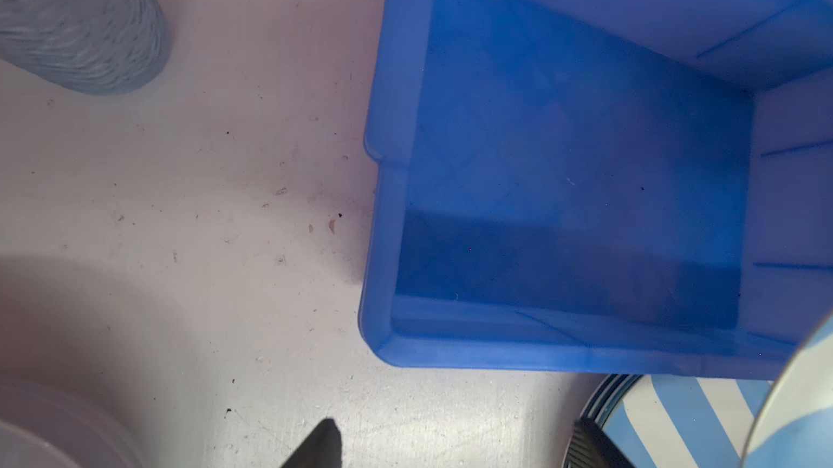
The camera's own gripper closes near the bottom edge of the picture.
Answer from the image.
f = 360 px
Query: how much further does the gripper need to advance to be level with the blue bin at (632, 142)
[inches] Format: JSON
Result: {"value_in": 9.2}
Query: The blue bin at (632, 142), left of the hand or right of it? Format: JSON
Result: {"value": "right"}
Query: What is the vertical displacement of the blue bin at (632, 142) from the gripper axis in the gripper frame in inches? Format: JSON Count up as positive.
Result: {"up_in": 0.7}
